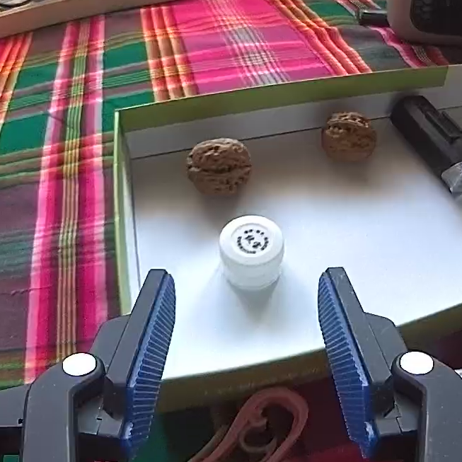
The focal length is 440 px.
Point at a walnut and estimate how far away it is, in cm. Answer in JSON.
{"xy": [218, 165], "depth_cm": 20.4}
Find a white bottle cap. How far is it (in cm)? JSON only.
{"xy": [250, 242], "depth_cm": 17.7}
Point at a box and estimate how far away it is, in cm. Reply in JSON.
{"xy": [431, 261], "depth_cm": 18.9}
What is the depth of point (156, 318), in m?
0.097
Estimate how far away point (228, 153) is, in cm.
20.5
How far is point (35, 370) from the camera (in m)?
0.154
